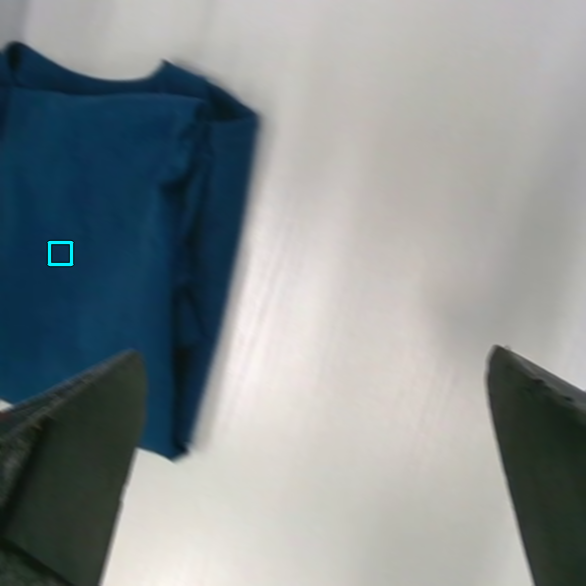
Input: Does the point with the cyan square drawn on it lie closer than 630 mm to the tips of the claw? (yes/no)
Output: Yes.
